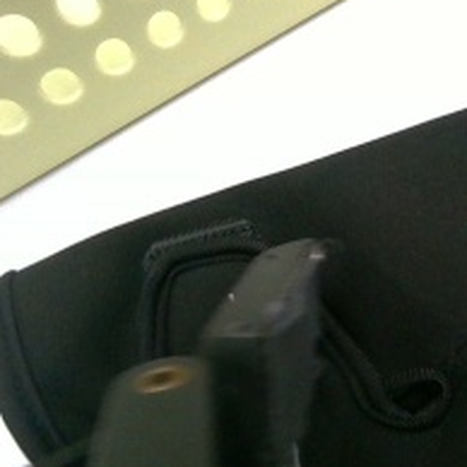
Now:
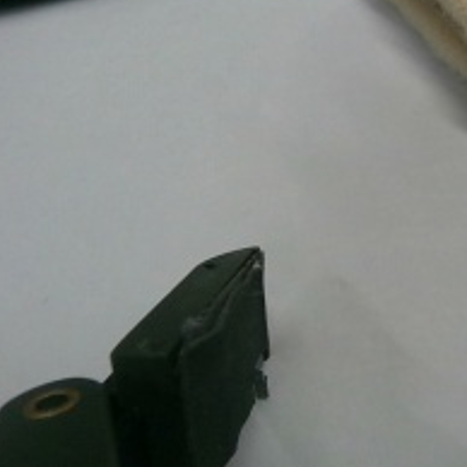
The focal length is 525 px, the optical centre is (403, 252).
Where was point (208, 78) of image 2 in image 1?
out of view
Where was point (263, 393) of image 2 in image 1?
on the gripper
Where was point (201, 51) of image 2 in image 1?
out of view
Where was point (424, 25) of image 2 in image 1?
out of view
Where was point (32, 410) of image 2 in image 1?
on the gripper
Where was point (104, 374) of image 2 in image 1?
on the gripper
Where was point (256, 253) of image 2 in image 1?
on the gripper
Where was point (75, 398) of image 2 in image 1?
on the gripper
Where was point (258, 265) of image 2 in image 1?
on the gripper
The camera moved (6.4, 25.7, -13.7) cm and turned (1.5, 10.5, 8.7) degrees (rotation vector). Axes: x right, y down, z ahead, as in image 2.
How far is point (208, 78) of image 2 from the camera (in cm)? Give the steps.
In image 1: out of view, so can't triangulate
Estimated depth ≈ 14.3 cm
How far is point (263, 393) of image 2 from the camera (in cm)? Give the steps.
In image 1: it moves with the camera, so can't triangulate
Estimated depth ≈ 10.1 cm
